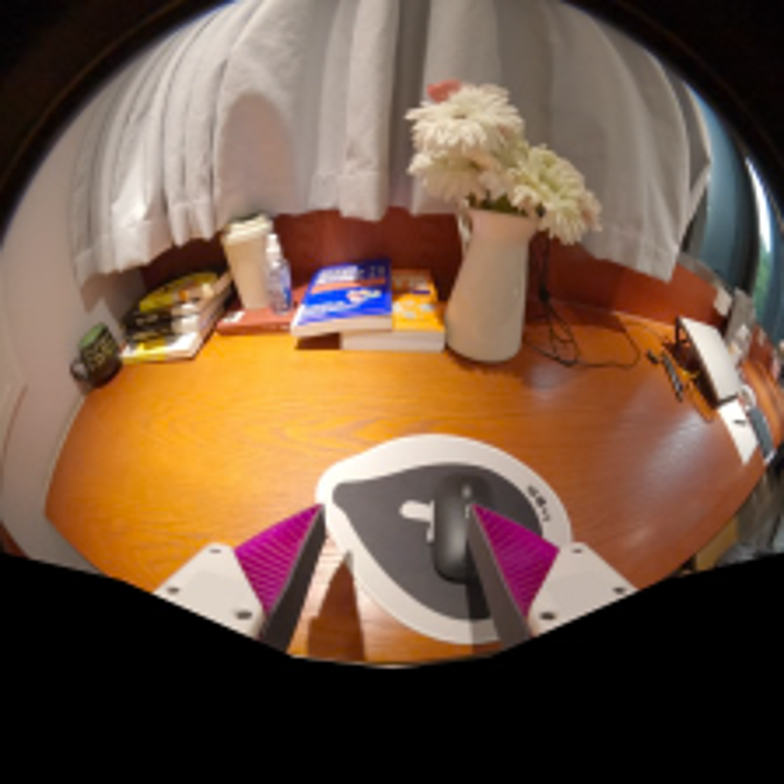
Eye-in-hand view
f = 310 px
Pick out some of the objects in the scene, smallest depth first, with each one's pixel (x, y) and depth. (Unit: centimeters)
white flower: [551, 187]; 22.9 cm
white flower: [495, 183]; 23.2 cm
black computer mouse: [453, 498]; 25.5 cm
white flower: [456, 180]; 26.6 cm
gray mouse pad: [376, 502]; 28.2 cm
white paper cup: [243, 243]; 39.4 cm
white pitcher vase: [484, 309]; 39.4 cm
yellow book: [180, 344]; 42.4 cm
clear plastic bottle: [278, 271]; 42.5 cm
yellow book: [187, 288]; 43.1 cm
yellow book: [418, 316]; 45.2 cm
blue book: [351, 295]; 45.7 cm
red book: [239, 320]; 47.4 cm
black cable: [561, 330]; 51.4 cm

